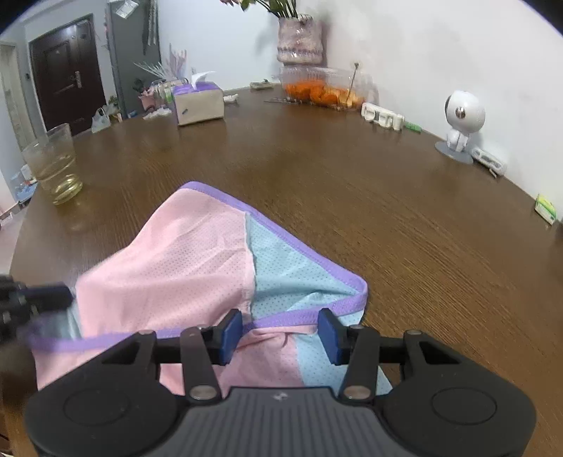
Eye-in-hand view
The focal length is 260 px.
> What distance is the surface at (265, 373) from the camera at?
Approx. 15 centimeters.
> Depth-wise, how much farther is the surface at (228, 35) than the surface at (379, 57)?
Approx. 44 centimeters.
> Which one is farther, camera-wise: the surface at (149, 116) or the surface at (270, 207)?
The surface at (149, 116).
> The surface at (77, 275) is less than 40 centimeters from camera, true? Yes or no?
Yes.
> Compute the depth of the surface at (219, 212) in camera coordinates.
Approx. 24 centimeters.
